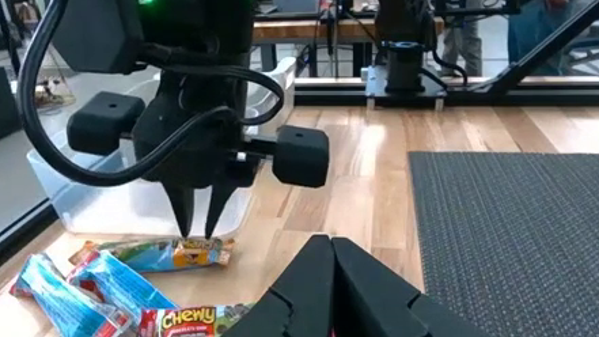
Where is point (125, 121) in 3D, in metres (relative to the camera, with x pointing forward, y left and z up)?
(0.317, 0.125, 0.034)

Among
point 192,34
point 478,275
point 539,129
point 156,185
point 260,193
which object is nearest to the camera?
point 192,34

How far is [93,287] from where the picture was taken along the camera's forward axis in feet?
1.06

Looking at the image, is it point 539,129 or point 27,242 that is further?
point 539,129

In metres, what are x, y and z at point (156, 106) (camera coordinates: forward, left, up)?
(0.272, 0.088, 0.038)

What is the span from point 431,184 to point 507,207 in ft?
0.27

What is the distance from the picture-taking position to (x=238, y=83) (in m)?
0.30

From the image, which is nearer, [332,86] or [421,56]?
[421,56]

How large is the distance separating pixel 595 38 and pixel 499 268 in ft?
12.54

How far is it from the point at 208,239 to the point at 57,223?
0.19m

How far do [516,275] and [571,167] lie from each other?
8.84 inches

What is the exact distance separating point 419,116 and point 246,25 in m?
0.44

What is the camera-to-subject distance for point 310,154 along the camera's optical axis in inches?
12.11

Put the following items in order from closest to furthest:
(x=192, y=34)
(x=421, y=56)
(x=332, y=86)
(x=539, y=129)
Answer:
(x=192, y=34) → (x=539, y=129) → (x=421, y=56) → (x=332, y=86)

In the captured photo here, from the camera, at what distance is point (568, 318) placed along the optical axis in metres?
0.29

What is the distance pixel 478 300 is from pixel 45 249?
38.3 cm

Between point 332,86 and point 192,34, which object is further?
point 332,86

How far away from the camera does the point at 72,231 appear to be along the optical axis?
1.422 feet

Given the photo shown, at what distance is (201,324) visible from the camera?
274mm

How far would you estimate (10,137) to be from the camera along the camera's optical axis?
10.142 ft

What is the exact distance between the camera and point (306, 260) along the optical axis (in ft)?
0.29

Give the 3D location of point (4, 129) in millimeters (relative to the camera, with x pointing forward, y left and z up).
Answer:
(2991, 2024, 265)

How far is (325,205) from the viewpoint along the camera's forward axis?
45.0 centimetres
